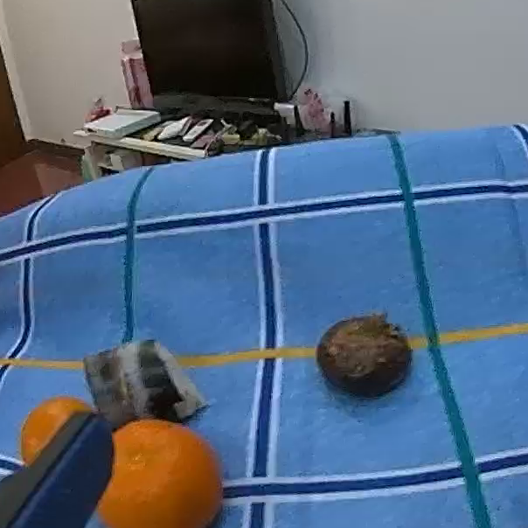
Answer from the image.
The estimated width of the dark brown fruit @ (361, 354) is 40 mm.
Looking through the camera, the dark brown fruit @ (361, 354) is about 220 mm away.
